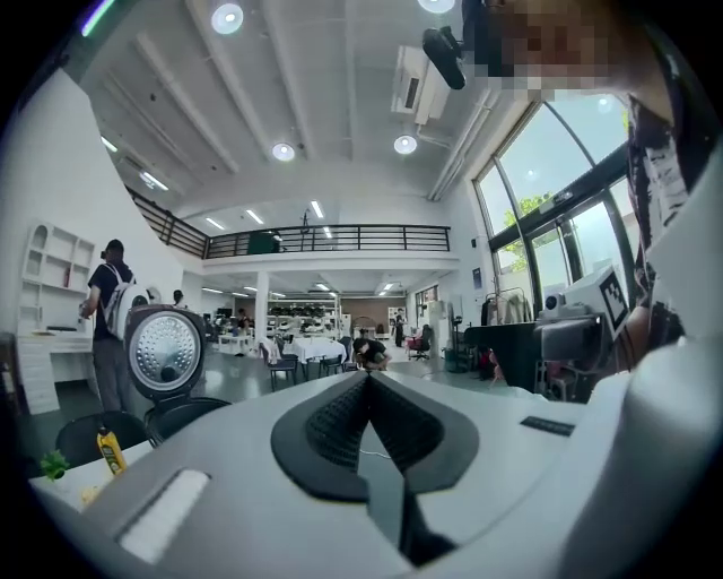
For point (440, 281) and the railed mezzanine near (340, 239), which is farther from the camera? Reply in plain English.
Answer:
Farther: point (440, 281)
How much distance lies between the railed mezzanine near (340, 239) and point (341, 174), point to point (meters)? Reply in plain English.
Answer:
Approximately 2.30 m.
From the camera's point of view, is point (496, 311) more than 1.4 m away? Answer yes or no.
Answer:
Yes
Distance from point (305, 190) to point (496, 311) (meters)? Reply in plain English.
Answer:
6.01 m
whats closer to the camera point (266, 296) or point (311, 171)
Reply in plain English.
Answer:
The closer one is point (266, 296).
